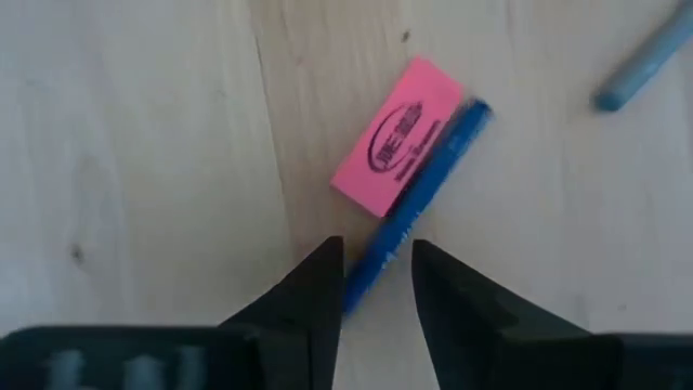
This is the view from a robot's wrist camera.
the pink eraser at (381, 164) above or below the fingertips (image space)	above
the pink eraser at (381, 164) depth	10.6 centimetres
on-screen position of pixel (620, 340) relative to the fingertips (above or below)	below
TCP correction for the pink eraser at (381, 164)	right: 0.0 centimetres; up: 2.7 centimetres
